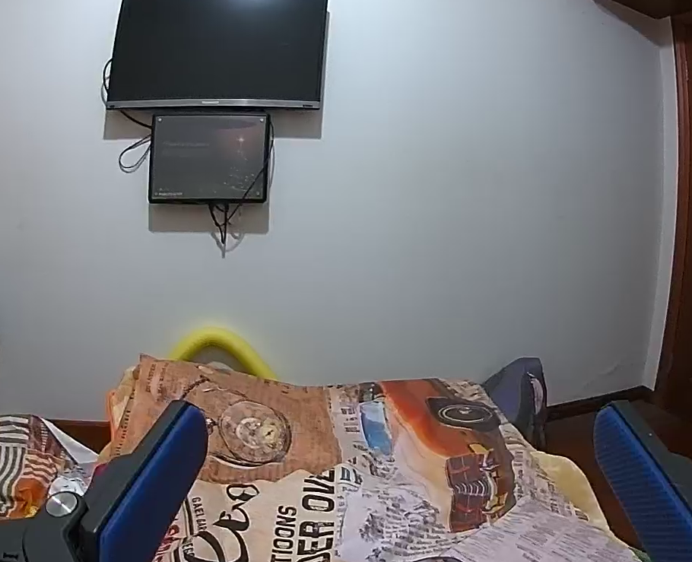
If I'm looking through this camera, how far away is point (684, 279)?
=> Its depth is about 1794 millimetres.
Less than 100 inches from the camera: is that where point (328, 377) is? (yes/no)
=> yes
